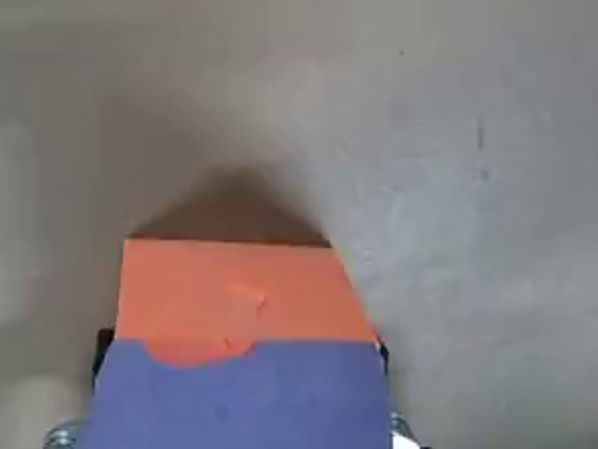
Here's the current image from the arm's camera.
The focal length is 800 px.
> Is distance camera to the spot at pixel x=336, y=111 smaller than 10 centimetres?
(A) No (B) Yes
A
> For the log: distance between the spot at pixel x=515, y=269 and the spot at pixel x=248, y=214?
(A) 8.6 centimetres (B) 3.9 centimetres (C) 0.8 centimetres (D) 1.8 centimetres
A
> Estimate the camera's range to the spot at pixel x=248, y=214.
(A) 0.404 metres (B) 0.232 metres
B
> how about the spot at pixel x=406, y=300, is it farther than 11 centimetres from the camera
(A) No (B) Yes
B
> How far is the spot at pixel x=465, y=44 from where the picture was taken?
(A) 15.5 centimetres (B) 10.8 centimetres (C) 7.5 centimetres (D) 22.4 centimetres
D
